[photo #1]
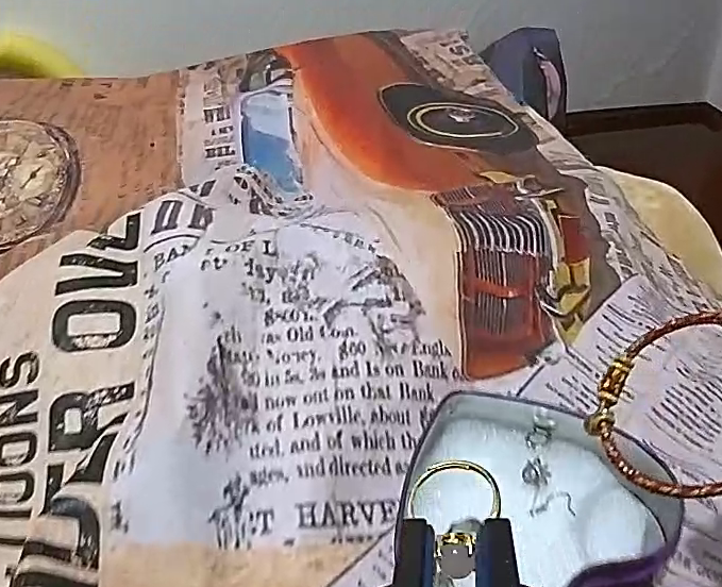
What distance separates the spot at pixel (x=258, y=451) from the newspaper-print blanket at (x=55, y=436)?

3.5 inches.

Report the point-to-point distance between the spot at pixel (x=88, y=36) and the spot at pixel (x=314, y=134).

32.7 inches.

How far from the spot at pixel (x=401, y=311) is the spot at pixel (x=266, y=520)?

4.5 inches.

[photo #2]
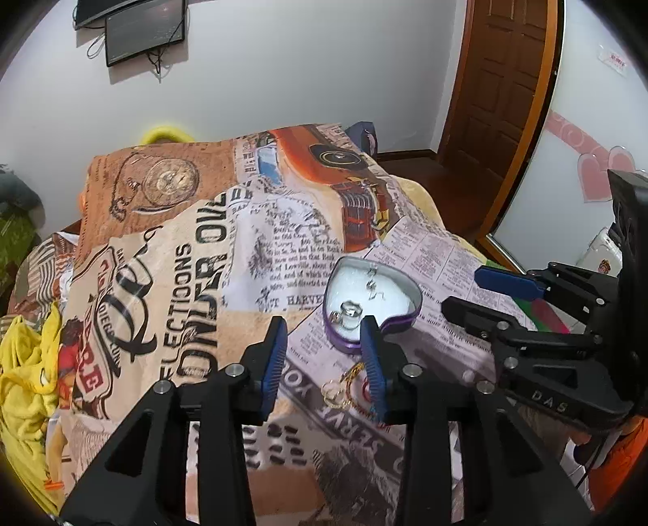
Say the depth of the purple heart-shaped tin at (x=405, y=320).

8.8 inches.

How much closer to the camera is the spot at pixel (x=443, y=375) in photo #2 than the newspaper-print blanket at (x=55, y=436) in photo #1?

2.1 inches.

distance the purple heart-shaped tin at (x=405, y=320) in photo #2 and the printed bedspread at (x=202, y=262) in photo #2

9.0 inches.

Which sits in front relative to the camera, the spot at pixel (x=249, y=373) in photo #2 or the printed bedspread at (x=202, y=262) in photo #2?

The spot at pixel (x=249, y=373) in photo #2.

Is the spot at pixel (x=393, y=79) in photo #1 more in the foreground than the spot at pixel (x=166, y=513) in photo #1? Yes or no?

No.

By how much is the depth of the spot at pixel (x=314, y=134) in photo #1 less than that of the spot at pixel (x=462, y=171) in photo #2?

44.1 inches.

